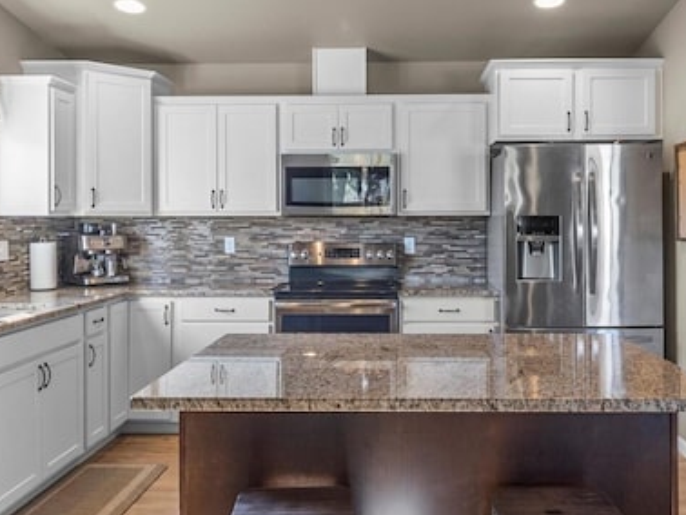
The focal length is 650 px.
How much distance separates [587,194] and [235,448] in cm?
254

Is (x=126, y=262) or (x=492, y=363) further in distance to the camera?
(x=126, y=262)

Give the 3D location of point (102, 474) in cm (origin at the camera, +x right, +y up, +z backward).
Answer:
(-121, -109, -348)

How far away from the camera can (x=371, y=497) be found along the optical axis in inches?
71.4

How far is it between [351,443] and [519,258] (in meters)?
2.17

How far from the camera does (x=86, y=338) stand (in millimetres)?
3574

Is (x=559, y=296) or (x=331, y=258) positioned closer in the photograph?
(x=559, y=296)

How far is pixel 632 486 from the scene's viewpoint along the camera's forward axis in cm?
174

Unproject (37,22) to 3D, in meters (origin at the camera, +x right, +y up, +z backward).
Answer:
(-1.86, 1.45, -4.11)

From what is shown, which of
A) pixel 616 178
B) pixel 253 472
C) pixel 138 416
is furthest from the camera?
pixel 138 416

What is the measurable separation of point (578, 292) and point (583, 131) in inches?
37.9

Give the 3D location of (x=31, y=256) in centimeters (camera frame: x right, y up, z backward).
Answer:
(-185, 1, -408)

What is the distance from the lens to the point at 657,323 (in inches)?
140

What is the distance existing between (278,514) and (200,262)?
3184 mm

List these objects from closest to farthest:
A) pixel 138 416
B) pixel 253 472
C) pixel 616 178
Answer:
1. pixel 253 472
2. pixel 616 178
3. pixel 138 416

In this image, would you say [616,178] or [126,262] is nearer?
[616,178]

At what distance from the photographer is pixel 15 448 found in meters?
2.94

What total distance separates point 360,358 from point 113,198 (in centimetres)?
271

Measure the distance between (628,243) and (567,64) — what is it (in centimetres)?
112

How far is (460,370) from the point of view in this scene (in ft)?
5.84

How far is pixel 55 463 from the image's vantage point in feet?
10.8

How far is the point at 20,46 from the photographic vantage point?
4.11m

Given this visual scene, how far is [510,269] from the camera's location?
3672 mm
